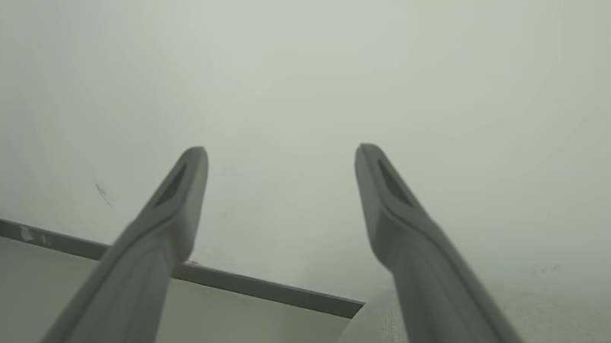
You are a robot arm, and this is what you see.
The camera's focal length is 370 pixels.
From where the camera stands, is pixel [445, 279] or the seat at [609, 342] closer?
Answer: The closer one is pixel [445, 279].
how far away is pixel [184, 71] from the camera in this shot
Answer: It's about 624 mm away.
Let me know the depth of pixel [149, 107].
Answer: Roughly 660 mm.
